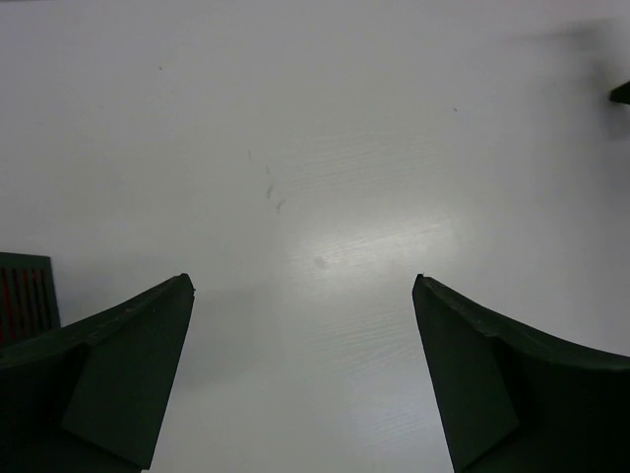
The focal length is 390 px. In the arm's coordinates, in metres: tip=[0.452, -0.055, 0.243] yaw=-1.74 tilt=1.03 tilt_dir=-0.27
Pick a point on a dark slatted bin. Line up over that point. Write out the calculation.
Dark slatted bin: at (22, 296)
Spot straight below the gripper: (272, 292)
Offset right in the image ≈ -0.187 m
Offset up in the image ≈ -0.003 m
Image right, in the arm's axes = (cos(yaw), sin(yaw)) = (cos(-1.74), sin(-1.74)) = (-0.168, -0.986)
Image up, in the arm's axes = (-sin(yaw), cos(yaw)) = (0.986, -0.168)
Move = offset right · image right + offset up · image up = -0.187 · (-0.168, -0.986) + (-0.003) · (0.986, -0.168) = (0.028, 0.185) m
New position = tip + move = (0.452, -0.055) + (0.028, 0.185) = (0.480, 0.130) m
Length of the move = √(0.028² + 0.185²) = 0.187 m
Lined up already (within 0.02 m)? 0.187 ≥ 0.02, so no
